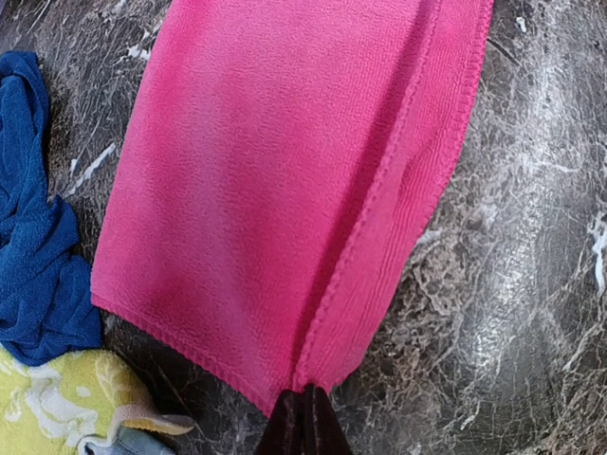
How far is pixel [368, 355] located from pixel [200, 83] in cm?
13.1 centimeters
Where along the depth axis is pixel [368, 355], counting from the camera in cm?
11.8 centimeters
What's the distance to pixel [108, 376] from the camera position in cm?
13.7 centimeters
